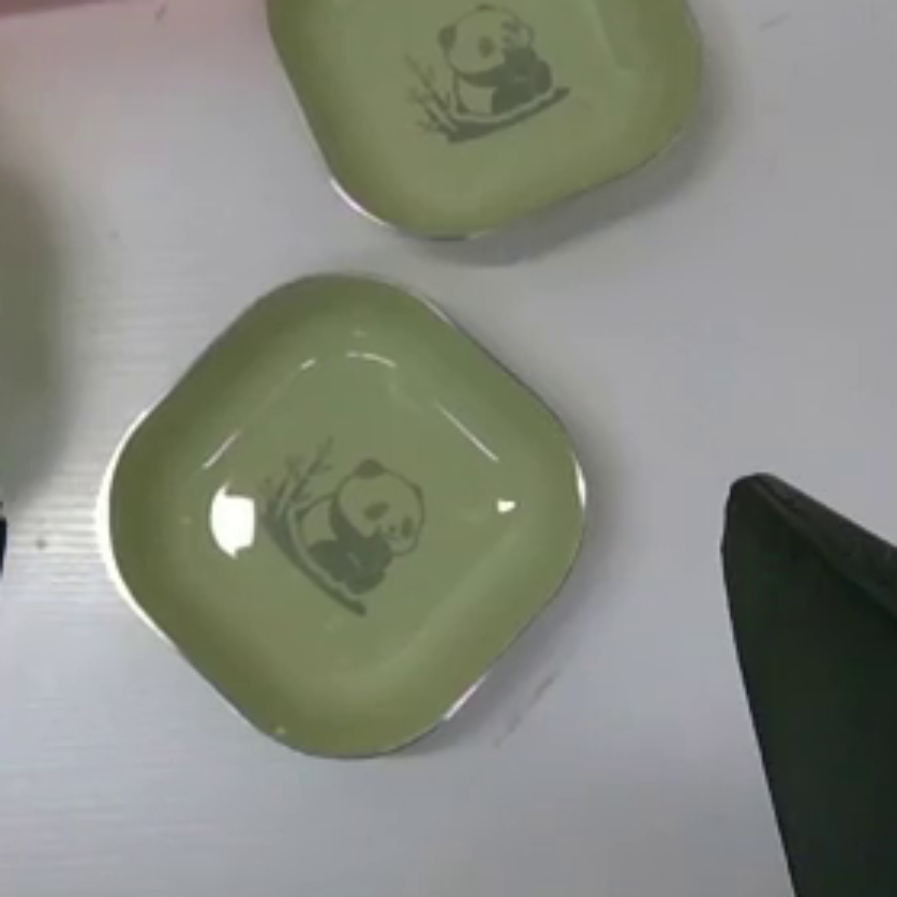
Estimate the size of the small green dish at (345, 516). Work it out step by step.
Actual size ≈ 14.7 cm
Edge pixels: (200, 668), (492, 360)
Size in pixels = sqrt((492 - 200)^2 + (668 - 360)^2) = 424 px
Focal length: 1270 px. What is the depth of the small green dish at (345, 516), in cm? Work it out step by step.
Depth = focal length * actual size / size in pixels = 1270 * 14.7 / 424 = 44.0 cm
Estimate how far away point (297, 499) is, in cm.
45.3
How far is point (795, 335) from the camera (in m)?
0.460
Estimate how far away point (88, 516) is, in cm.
45.5
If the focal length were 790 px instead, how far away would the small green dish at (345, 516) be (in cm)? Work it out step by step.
Depth = focal length * actual size / size in pixels = 790 * 14.7 / 424 = 27.4 cm
